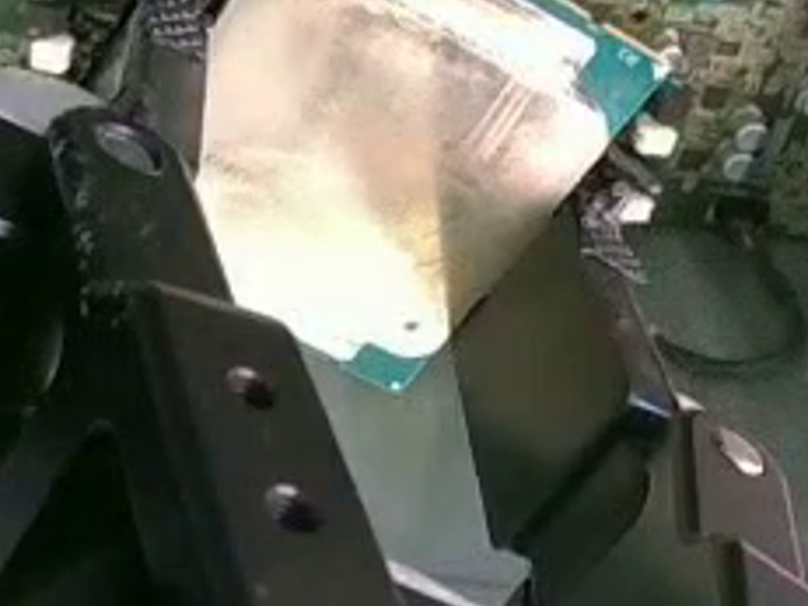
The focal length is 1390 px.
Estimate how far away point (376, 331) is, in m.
0.159
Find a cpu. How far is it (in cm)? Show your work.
Pixel: (397, 162)
Edges: (207, 28), (533, 231)
Size in the image = √((533 - 207)² + (231 - 28)²) = 384 px
True size ≈ 4.2 cm
Depth = focal length × true size / size in the image = 1390 × 4.2 / 384 = 15.2 cm
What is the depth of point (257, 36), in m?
0.138
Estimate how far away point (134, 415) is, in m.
0.085
